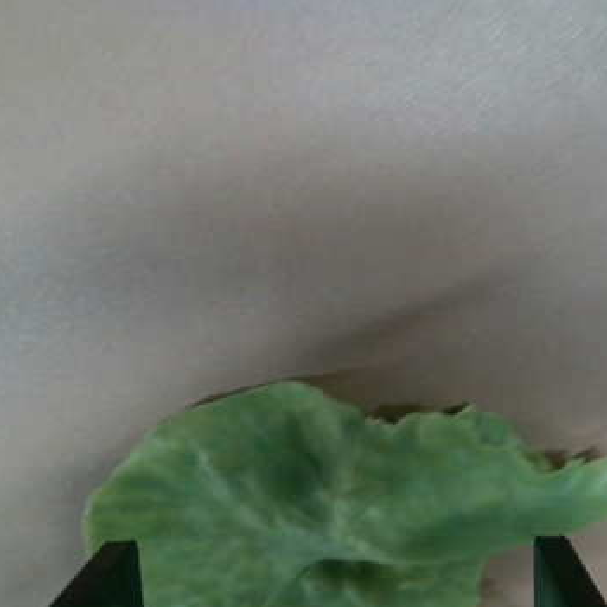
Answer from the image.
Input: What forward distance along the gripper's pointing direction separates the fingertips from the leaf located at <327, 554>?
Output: Roughly 0.9 inches.
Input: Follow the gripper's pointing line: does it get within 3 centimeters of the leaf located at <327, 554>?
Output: yes
